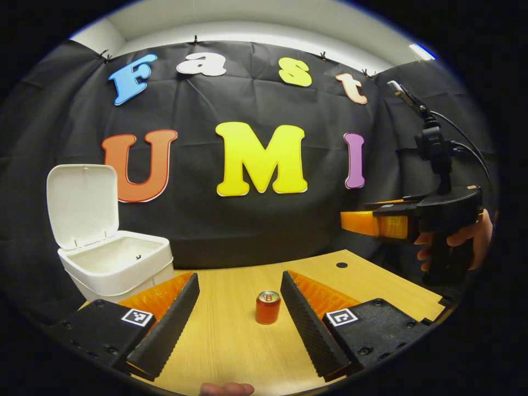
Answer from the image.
[request] camera to the spot at (196, 197) distance pls
Use mm.
[reply] Roughly 570 mm.
[request] Along the viewing direction, how far away is the spot at (249, 306), in mm?
[reply] Roughly 428 mm.
[request] camera to the spot at (287, 323) distance pls
Use mm.
[reply] Roughly 358 mm.
[request] How far does the camera sit from the spot at (284, 117), in mm?
[reply] Roughly 649 mm.
[request] I'd like to know the distance between the spot at (249, 306) and the spot at (287, 323). Use mm.
[reply] Roughly 130 mm.
[request] Can you tell how far the spot at (175, 272) is from the camera, in mm?
[reply] Roughly 575 mm.
[request] What distance separates the spot at (241, 87) from the camera, in mm?
[reply] Roughly 601 mm.
[request] How far away does the spot at (186, 83) sit from the point where this was shot, in mm?
[reply] Roughly 535 mm.
